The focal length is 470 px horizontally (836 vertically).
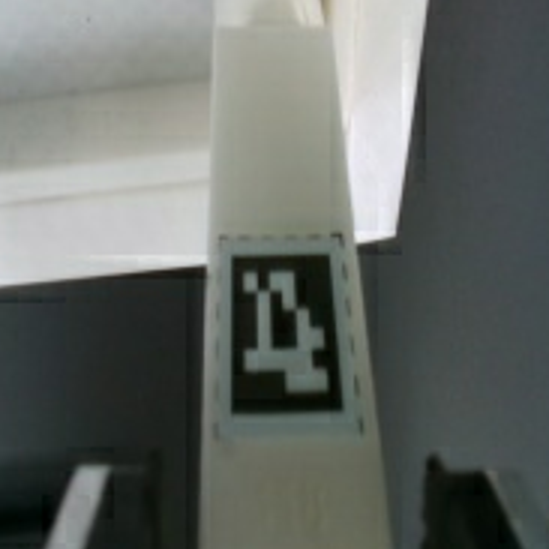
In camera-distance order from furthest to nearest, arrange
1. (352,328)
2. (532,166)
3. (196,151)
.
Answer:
(532,166) → (196,151) → (352,328)

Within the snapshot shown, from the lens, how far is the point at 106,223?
165mm

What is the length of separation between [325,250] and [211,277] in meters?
0.024

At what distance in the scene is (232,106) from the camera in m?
0.114

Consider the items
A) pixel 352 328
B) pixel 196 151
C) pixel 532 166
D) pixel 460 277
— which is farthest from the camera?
pixel 460 277

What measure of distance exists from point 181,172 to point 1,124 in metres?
0.067

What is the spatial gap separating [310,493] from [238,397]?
0.053 feet

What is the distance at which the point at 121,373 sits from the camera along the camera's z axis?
239 mm

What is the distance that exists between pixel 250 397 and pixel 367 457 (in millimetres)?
22

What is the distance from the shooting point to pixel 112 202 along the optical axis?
0.530ft

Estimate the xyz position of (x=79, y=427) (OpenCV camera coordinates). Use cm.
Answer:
(-10.5, 4.6, 25.4)

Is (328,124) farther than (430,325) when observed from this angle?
No

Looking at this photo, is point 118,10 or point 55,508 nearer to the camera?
point 118,10

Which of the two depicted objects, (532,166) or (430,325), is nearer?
(532,166)

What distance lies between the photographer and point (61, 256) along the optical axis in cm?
16.9

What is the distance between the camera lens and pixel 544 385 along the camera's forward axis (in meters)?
0.267

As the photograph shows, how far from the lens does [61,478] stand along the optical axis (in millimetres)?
270

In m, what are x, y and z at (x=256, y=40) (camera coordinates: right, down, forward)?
(-0.005, -0.034, 0.123)

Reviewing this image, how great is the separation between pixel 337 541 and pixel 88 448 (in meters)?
0.217

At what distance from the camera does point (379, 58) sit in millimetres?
146

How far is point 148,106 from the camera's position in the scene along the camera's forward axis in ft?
0.551

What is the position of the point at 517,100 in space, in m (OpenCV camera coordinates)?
(0.097, -0.039, 0.192)

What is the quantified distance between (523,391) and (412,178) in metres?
0.118
